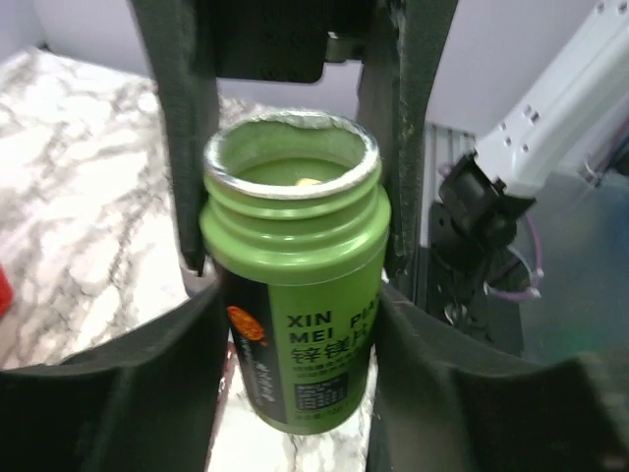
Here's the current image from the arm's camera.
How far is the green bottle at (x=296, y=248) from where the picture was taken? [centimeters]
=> Maybe 8.1 centimeters.
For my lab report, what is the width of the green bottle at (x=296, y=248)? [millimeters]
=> It measures about 41 millimeters.
